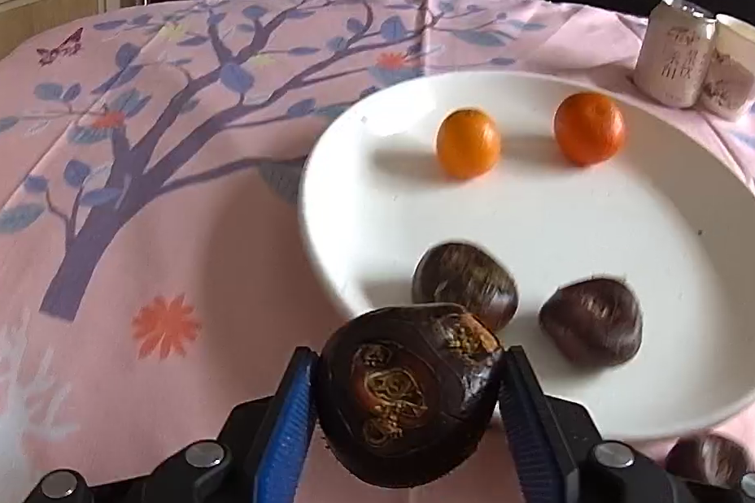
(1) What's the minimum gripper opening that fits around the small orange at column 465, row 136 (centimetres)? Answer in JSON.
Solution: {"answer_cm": 3.5}
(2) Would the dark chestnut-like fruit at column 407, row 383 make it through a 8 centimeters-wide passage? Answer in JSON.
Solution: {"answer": true}
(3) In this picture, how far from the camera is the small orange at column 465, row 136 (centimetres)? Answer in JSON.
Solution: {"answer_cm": 25.5}
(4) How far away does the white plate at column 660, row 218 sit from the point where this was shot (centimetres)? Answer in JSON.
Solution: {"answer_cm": 26.8}
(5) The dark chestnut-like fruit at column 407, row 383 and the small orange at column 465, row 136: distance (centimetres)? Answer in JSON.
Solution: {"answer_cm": 17.5}
